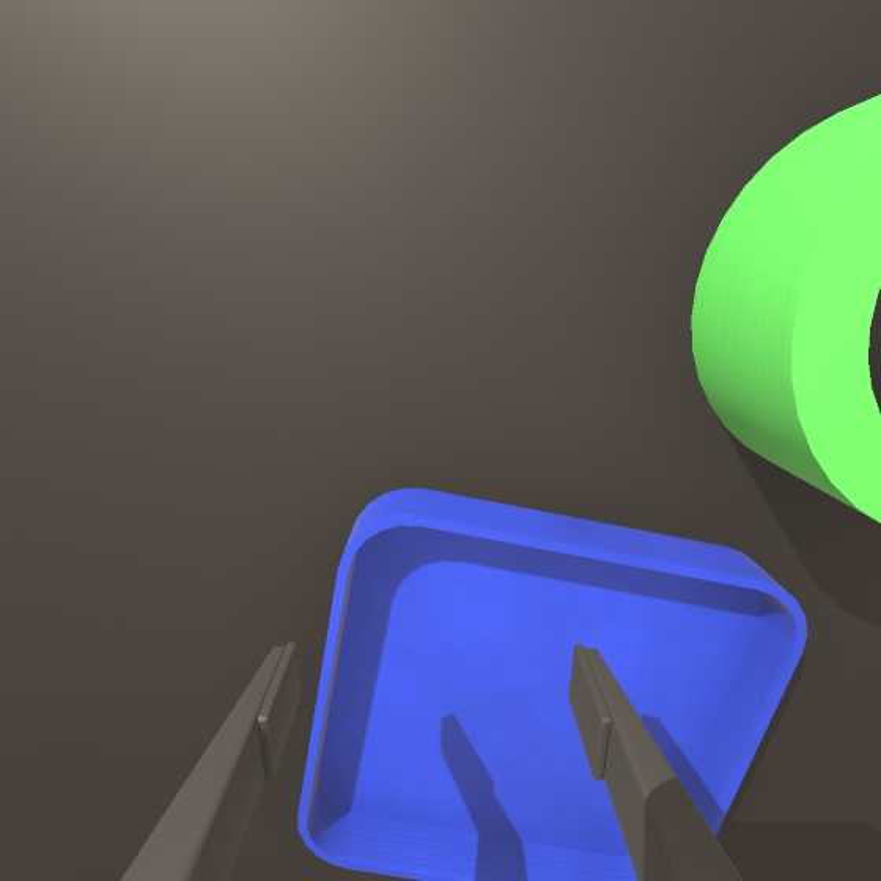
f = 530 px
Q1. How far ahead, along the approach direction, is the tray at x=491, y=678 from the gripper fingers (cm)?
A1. about 5.5 centimeters

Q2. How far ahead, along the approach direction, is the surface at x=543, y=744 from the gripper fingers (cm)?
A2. about 5.5 centimeters

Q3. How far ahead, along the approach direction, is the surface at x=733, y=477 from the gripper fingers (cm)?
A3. about 5.9 centimeters

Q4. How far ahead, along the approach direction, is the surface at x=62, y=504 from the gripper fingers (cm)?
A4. about 6.2 centimeters

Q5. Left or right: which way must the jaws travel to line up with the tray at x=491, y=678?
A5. right

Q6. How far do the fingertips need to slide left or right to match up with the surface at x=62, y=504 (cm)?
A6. 12.4 centimeters to the left

